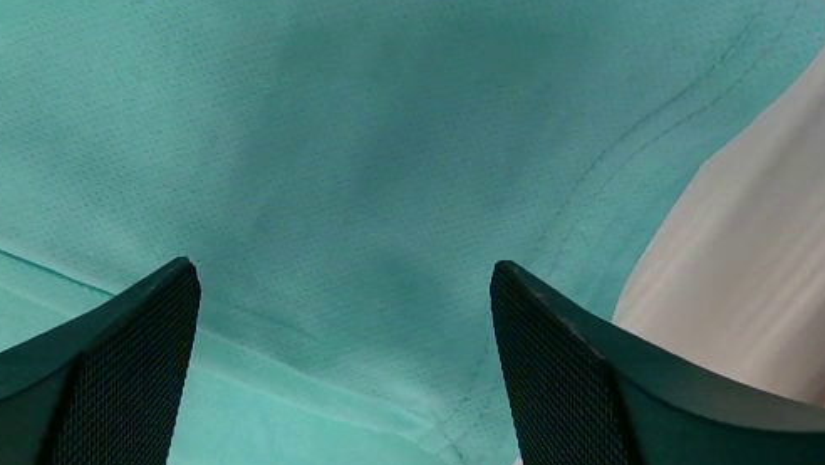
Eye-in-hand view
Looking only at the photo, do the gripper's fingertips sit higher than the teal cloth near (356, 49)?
No.

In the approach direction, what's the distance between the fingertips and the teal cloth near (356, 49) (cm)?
I'd say 4.1 cm.

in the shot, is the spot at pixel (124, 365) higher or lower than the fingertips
The spot at pixel (124, 365) is lower in the shot.

